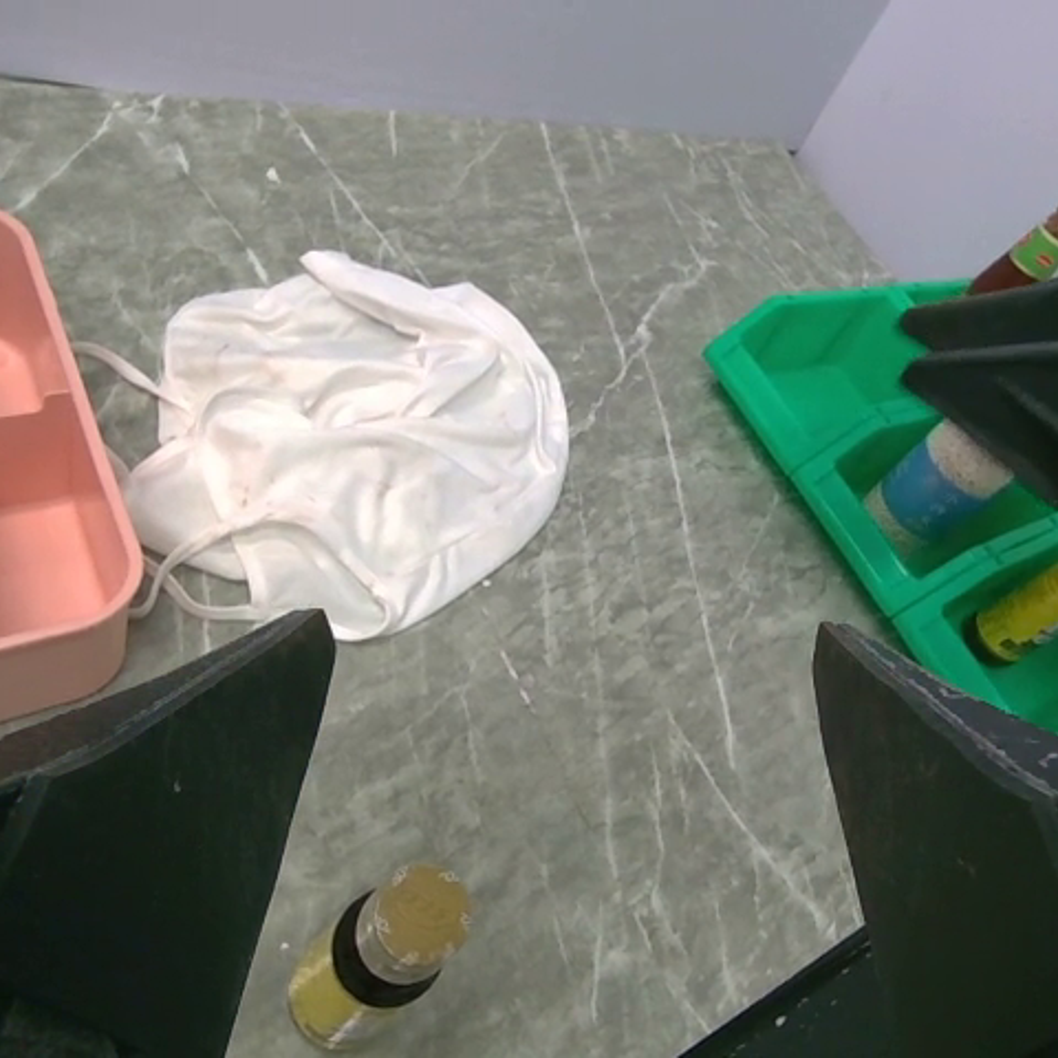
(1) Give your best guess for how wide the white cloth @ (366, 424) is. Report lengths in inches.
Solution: Measured across, the white cloth @ (366, 424) comes to 9.8 inches.
